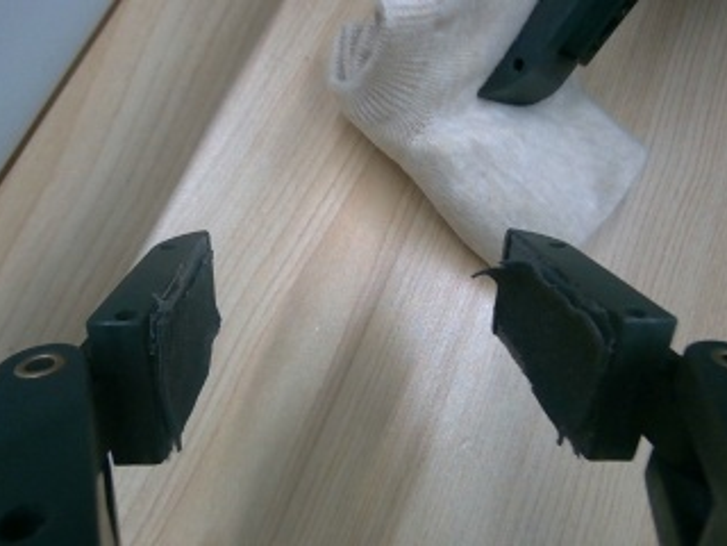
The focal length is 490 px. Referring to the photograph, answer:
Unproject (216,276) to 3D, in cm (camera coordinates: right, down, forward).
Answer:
(-4.1, 0.1, 13.4)

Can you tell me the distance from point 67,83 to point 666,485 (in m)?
0.167

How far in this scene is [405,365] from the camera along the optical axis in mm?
137

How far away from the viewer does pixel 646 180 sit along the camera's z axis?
0.164 m

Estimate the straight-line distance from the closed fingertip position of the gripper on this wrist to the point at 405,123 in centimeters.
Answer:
4.3

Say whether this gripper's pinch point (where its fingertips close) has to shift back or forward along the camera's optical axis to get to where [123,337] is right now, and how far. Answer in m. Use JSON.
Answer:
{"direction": "back", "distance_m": 0.045}

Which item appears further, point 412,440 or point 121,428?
point 412,440

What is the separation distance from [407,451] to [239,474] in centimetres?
4.4

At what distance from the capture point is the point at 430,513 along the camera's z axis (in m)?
0.130

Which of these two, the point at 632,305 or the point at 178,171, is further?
the point at 178,171

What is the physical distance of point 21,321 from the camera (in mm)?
122

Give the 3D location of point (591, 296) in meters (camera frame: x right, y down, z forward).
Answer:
(0.030, 0.003, 0.069)

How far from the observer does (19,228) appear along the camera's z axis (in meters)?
0.127

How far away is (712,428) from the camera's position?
0.057m

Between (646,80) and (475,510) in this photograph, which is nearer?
(475,510)

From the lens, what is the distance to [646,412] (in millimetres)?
68

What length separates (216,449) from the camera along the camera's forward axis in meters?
0.124

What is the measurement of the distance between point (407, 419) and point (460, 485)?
0.071 feet

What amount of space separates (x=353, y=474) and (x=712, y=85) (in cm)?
17.4

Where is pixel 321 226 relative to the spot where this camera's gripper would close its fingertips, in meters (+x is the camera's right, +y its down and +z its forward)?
(-0.008, -0.009, 0.035)

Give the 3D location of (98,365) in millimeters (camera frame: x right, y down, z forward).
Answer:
(-36, 13, 64)

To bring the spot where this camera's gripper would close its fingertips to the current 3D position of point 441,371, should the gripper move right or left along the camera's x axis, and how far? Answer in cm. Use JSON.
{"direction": "right", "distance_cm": 2.6}

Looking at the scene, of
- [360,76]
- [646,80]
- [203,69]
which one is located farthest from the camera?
[646,80]

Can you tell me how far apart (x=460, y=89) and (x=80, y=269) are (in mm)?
111

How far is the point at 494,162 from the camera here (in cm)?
13.2

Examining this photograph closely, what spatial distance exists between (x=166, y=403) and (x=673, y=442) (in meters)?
0.067

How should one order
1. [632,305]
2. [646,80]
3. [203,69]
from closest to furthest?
[632,305] < [203,69] < [646,80]
